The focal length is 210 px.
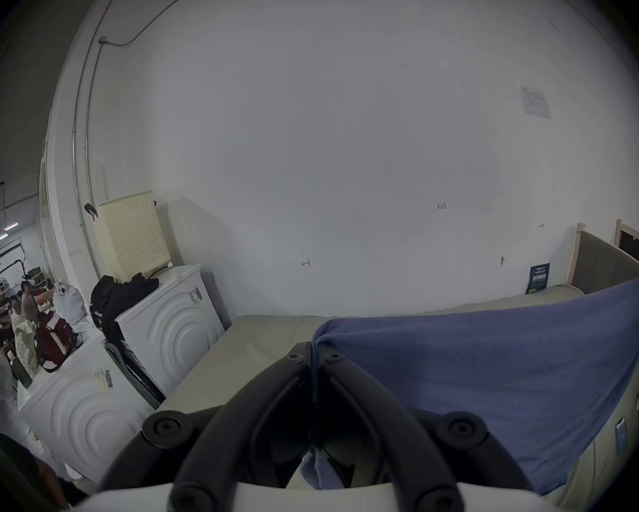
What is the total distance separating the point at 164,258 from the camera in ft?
3.35

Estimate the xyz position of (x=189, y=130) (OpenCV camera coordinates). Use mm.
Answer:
(-732, -708, 874)

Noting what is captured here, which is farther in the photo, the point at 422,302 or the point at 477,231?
the point at 422,302

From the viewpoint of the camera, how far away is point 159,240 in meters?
0.99

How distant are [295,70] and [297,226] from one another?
2.405 ft

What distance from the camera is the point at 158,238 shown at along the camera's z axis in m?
0.99

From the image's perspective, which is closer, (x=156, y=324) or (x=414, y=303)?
(x=156, y=324)

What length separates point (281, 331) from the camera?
92.4 cm

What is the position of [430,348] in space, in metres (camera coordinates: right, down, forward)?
(0.077, 0.064, 0.121)

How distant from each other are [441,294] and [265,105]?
1210 mm

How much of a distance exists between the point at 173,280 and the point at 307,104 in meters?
1.02

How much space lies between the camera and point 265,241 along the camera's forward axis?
1.00 m

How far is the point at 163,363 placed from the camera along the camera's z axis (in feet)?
2.25

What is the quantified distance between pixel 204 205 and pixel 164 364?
0.85m

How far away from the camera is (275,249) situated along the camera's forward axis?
100.6 cm

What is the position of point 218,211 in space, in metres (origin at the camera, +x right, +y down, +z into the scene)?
(-0.538, -0.239, 1.008)

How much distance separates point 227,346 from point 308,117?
108.0 cm

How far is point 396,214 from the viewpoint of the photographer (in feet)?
2.67

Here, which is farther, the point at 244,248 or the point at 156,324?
the point at 244,248

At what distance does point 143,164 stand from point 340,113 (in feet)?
4.45

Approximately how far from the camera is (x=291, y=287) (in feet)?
3.48
